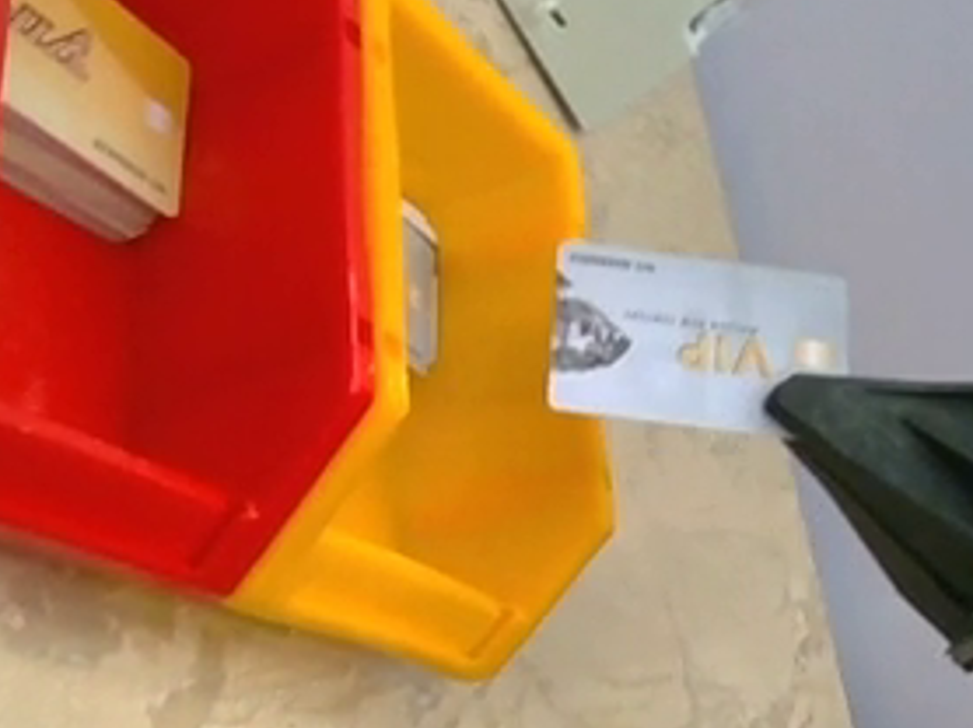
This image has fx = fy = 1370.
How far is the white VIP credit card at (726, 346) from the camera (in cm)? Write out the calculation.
True size ≈ 8.3 cm
Edges: (555, 324), (843, 362)
Apparent size = √((843 − 555)² + (362 − 324)²) = 290 px
Depth = focal length × true size ÷ apparent size = 1370 × 8.3 ÷ 290 = 39.2 cm
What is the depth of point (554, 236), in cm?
44.9
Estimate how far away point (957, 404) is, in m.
0.374
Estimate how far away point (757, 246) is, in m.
0.856
